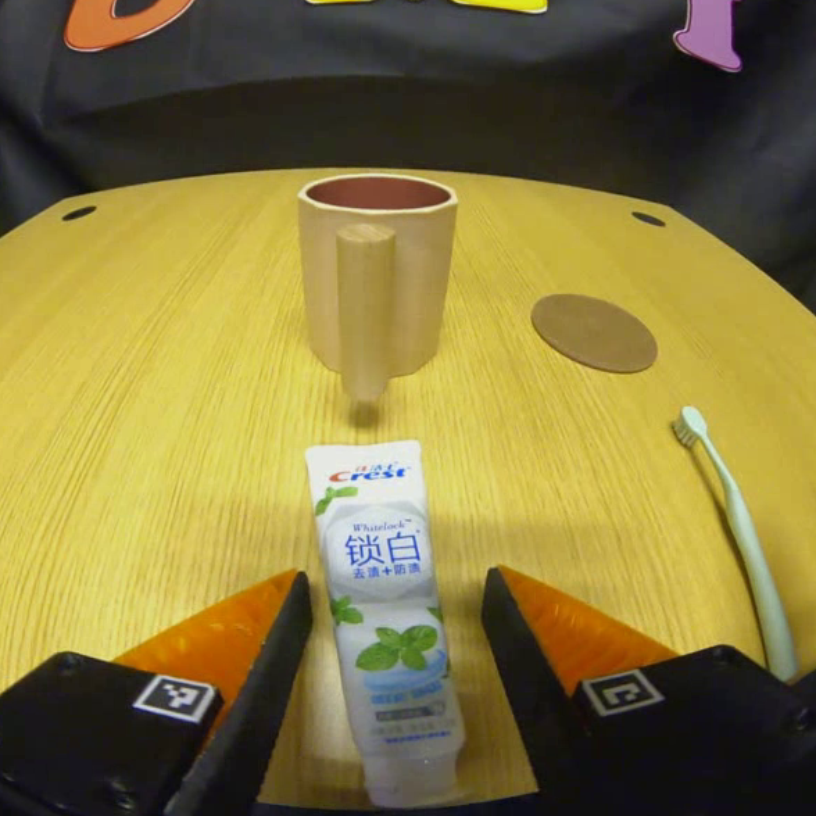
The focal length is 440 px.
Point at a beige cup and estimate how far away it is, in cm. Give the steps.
Location: (398, 193)
Edges: (303, 274), (448, 274)
Apparent size = 448 - 303 = 145 px
Physical size ≈ 7.0 cm
Distance = focal length × physical size / apparent size = 440 × 7.0 / 145 = 21.2 cm
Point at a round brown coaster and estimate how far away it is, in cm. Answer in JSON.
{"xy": [584, 325], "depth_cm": 27.9}
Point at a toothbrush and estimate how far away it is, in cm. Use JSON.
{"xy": [689, 429], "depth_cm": 20.0}
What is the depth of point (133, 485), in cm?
17.0
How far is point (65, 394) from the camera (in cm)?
20.5
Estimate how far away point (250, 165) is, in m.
0.565
